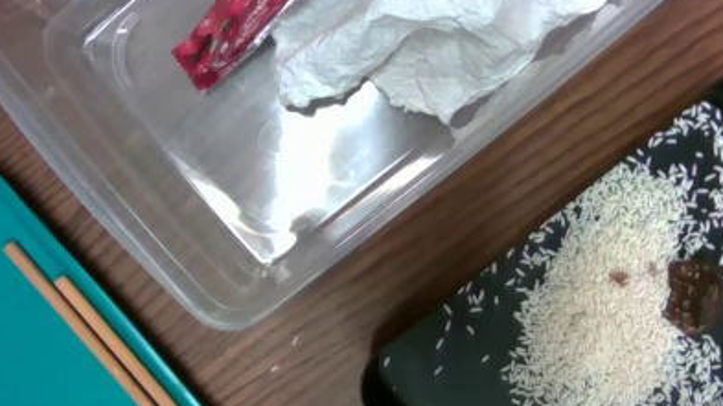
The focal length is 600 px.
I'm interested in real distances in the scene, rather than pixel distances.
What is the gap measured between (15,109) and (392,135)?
181 mm

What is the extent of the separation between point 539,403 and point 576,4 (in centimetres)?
22.0

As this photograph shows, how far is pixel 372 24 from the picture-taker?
0.281 meters

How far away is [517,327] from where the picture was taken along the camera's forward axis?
1.107 ft

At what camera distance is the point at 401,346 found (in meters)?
0.339

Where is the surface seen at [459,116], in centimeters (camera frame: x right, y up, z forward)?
(5.3, 4.7, 32.6)

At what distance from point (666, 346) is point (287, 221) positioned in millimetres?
233

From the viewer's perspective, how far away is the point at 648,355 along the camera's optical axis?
337mm

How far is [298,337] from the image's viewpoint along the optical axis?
0.342 m

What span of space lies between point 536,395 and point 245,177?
210mm

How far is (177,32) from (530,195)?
8.49 inches

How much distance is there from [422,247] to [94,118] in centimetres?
19.1

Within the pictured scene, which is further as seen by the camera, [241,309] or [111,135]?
[111,135]

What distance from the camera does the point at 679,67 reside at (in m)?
0.340

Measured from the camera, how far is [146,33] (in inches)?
13.09

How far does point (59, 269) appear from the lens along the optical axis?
0.333 metres

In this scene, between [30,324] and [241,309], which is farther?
[30,324]

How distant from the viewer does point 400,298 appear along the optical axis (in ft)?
1.120

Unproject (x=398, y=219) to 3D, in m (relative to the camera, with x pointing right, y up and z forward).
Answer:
(0.021, -0.010, 0.341)

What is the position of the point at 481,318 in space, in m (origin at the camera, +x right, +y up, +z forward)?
(0.069, -0.067, 0.338)

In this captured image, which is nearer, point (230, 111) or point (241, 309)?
point (241, 309)
